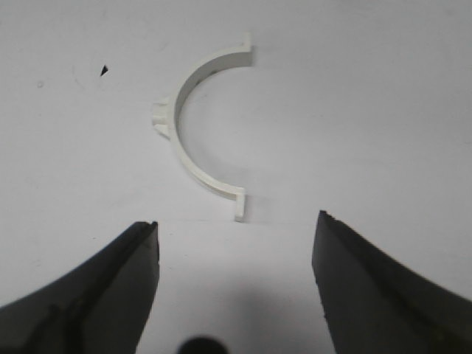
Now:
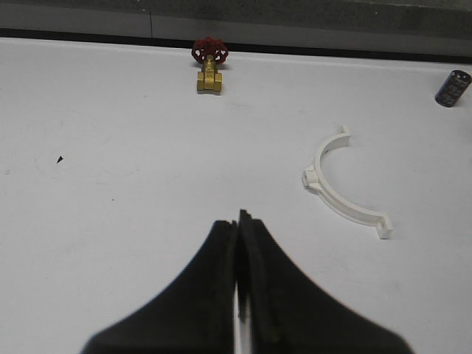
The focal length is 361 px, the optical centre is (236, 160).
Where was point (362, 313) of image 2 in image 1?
out of view
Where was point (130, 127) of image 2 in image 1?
[199, 24]
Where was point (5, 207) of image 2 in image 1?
[41, 134]
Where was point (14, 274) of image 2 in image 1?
[55, 229]
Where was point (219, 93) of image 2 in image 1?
out of view
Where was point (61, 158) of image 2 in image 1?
[106, 68]
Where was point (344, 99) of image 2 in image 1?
out of view
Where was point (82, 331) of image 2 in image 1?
hidden
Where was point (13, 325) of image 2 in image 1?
hidden
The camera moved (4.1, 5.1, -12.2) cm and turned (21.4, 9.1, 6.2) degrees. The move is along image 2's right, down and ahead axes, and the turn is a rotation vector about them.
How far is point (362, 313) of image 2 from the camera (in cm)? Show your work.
Match in image 1: out of view, so can't triangulate
Estimated depth ≈ 33.5 cm
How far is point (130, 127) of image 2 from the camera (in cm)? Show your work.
Match in image 1: (199, 24)
Lens distortion: small
With the camera's turn undone = (199, 24) rotated by (-21.4, -9.1, -6.2) degrees = (136, 171)
Parallax in y = 171 - 127 = 44 px
Pixels from centre = 171 - 160 = 11 px
Depth = (focal length × move down - pixels from centre × move ahead) / parallax = (361 × 5.1 - 11 × (-12.2)) / 44 = (1841.1 - (-134.2)) / 44 = 1975.3 / 44 = 44.9 cm
